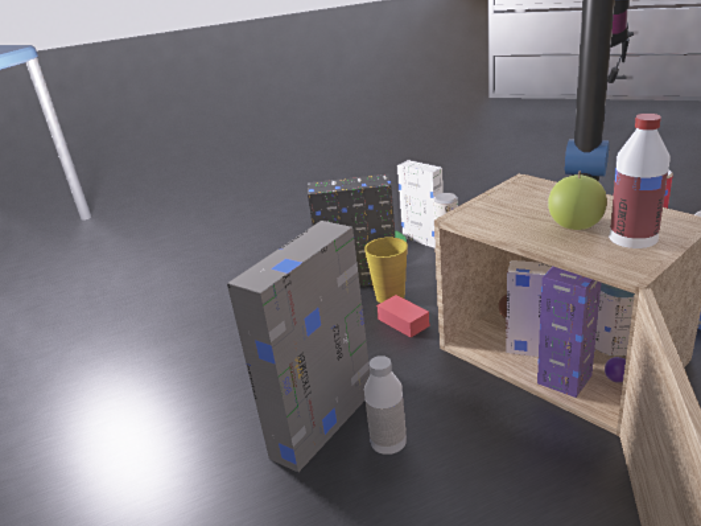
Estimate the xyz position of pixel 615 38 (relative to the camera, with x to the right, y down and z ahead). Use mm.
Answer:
(656, -554, 1556)

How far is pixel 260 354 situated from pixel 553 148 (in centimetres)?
141.7

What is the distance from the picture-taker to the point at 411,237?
4.925 ft

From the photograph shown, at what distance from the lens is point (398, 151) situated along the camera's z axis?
2.065 m

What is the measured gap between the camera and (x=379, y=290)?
1.262 meters

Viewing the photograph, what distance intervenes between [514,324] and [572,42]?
1.557 m

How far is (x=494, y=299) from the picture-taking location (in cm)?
118.7

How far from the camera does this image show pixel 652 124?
31.36 inches

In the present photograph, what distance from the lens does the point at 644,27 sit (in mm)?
2111

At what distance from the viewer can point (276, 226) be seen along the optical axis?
5.432 feet

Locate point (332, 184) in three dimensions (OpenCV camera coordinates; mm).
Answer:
(-36, -156, 1276)

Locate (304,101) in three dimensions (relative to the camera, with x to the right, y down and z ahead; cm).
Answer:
(-19.4, -68.3, 273.6)

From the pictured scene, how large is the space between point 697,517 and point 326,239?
1.764 feet

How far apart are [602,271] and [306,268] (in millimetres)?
387

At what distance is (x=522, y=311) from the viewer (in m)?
1.027

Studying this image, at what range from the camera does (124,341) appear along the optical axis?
1.265 m

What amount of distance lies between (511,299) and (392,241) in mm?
326
